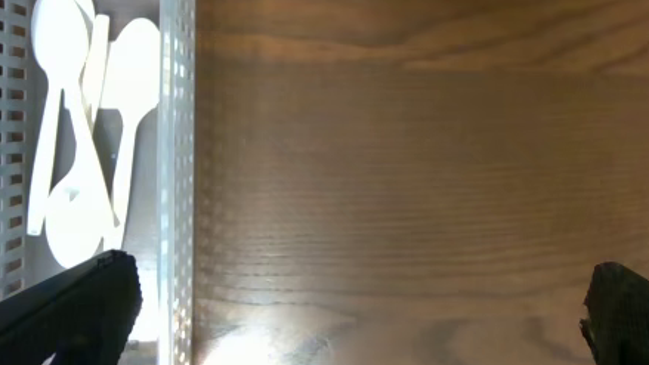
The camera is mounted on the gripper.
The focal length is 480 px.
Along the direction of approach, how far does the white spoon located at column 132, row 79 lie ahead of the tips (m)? The white spoon located at column 132, row 79: 0.228 m.
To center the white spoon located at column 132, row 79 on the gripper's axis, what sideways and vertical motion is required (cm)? Move the gripper 15.3 cm to the left and 3.7 cm down.
